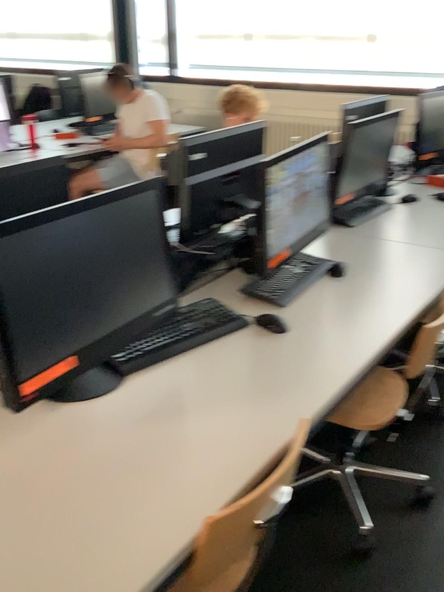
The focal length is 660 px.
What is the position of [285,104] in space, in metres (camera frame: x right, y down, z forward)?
(0.32, -0.95, 3.27)

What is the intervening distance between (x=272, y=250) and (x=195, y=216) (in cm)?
56

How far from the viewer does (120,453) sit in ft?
4.55

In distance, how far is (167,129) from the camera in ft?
16.3

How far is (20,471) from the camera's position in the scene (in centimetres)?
133

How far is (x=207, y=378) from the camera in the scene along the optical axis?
5.47ft

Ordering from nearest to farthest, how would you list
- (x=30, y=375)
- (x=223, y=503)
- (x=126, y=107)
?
(x=223, y=503)
(x=30, y=375)
(x=126, y=107)

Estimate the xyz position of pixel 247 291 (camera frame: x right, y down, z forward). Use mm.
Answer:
(87, -16, 2187)

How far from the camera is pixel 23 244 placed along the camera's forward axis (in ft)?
4.55

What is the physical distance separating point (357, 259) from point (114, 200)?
1188mm

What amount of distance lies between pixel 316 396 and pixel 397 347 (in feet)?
1.28

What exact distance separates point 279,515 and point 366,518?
0.68 metres

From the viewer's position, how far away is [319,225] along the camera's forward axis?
2.41 metres

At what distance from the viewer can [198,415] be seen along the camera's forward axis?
1.52 metres

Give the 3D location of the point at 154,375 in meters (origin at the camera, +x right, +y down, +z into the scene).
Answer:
(-0.17, 0.20, 1.68)

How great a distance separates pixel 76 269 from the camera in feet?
4.83

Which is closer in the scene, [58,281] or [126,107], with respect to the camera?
[58,281]

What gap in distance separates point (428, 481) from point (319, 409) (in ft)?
3.56

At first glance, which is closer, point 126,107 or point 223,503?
point 223,503

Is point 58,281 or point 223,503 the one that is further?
point 58,281

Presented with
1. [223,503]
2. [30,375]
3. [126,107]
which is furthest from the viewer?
[126,107]

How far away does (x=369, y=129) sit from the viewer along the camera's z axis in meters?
2.78

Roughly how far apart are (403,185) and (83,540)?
279 cm
